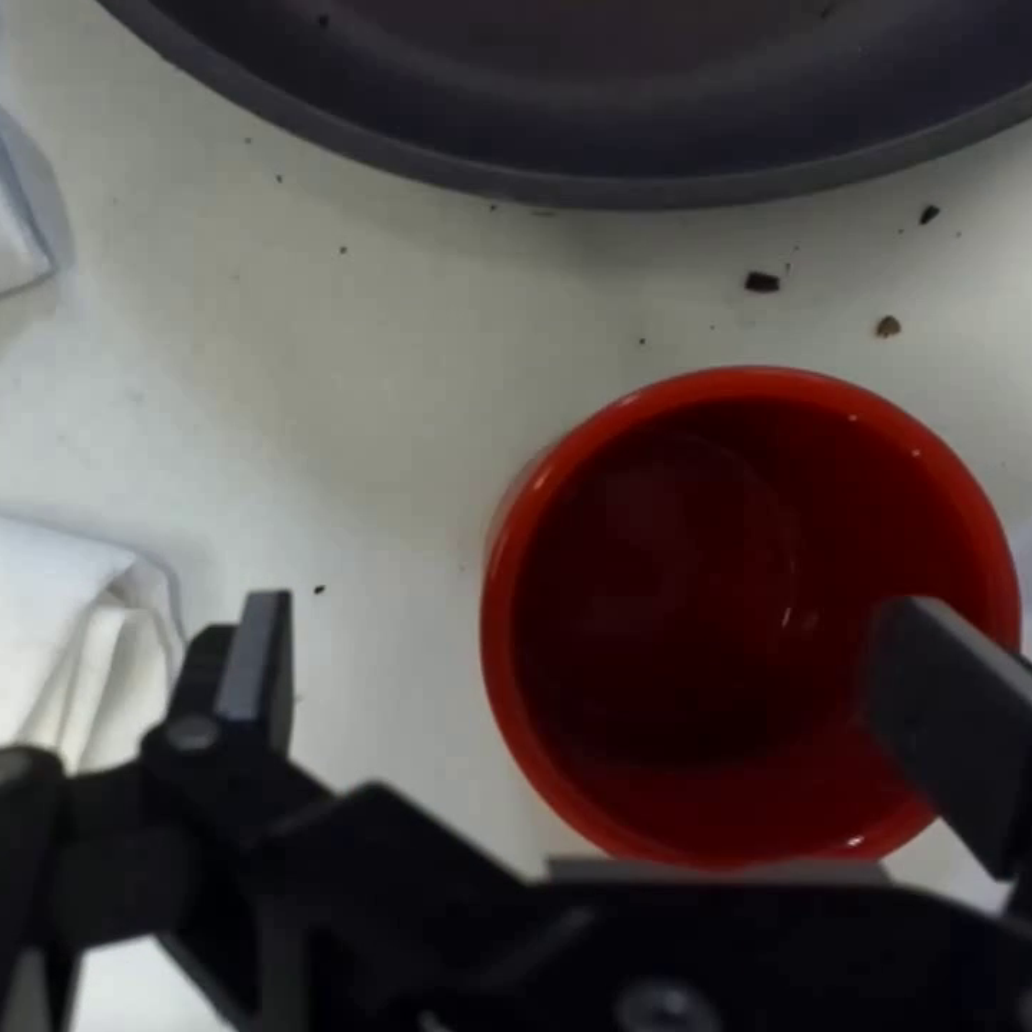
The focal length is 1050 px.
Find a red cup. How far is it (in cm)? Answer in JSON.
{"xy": [750, 503], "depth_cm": 25.2}
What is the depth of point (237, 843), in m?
0.10
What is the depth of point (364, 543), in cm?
26.3
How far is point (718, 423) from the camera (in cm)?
22.8
